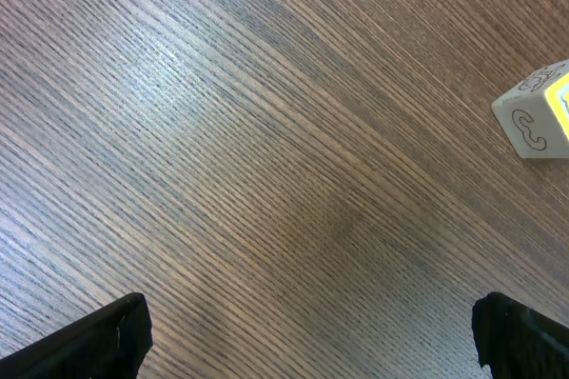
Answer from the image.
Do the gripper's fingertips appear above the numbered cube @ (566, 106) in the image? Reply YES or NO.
NO
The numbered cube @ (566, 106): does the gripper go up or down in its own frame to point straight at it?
up
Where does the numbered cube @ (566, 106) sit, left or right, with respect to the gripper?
right
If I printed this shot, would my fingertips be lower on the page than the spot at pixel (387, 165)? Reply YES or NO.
YES
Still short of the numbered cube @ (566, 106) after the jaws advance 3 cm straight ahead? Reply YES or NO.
YES
